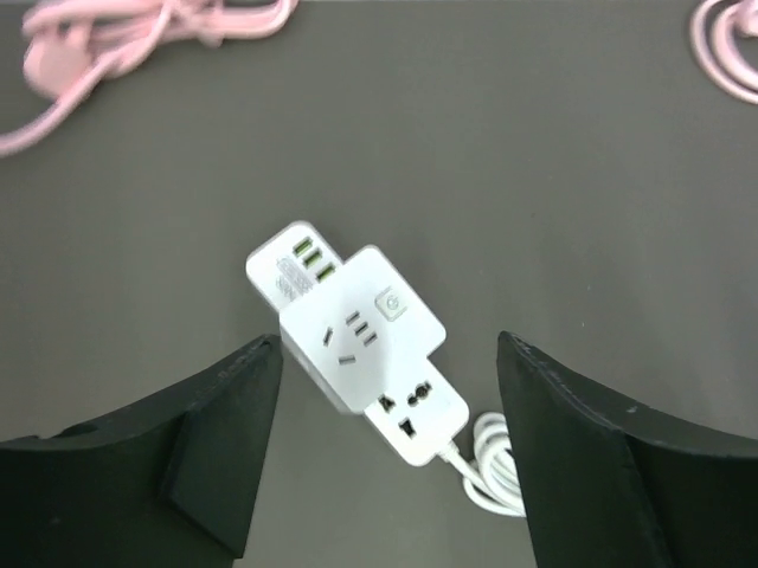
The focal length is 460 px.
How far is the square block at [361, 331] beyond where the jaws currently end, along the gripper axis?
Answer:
2.9 inches
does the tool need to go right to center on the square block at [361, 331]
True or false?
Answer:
False
